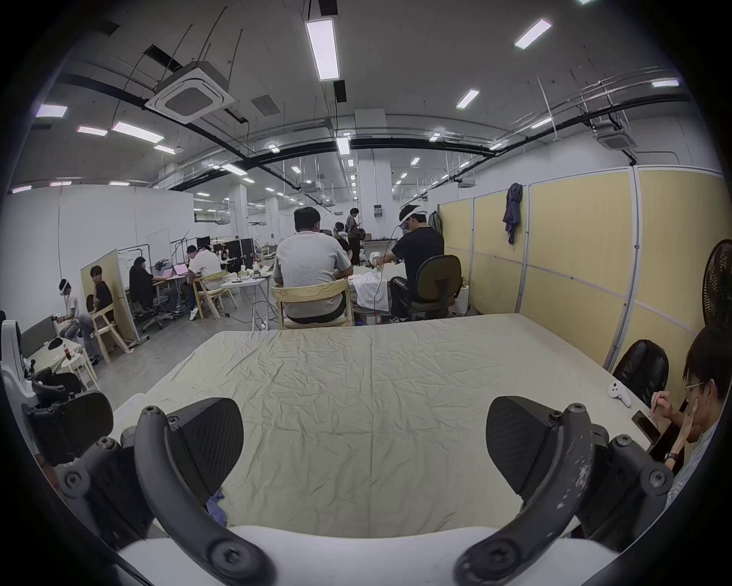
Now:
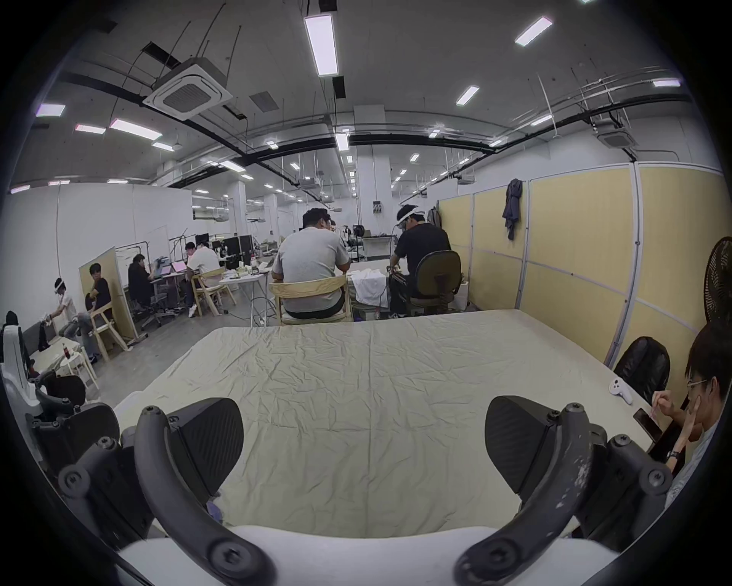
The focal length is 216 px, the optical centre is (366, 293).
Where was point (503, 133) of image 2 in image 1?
[504, 136]
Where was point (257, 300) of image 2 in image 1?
[259, 304]
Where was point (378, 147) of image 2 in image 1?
[379, 151]
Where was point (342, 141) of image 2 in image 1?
[343, 145]
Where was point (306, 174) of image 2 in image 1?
[307, 178]
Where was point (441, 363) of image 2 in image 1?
[442, 367]
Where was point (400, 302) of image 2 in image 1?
[401, 306]
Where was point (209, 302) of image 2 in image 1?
[211, 305]
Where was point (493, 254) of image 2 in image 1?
[494, 258]
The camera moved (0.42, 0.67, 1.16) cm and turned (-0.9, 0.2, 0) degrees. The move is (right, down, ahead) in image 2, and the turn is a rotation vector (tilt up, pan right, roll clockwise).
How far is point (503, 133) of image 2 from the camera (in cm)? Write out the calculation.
Match in image 1: (504, 136)
Lens distortion: too large to triangulate
Depth by eye ≈ 491.2 cm
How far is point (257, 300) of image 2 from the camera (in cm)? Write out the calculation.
Match in image 1: (259, 304)
Lens distortion: too large to triangulate
Depth by eye ≈ 202.3 cm
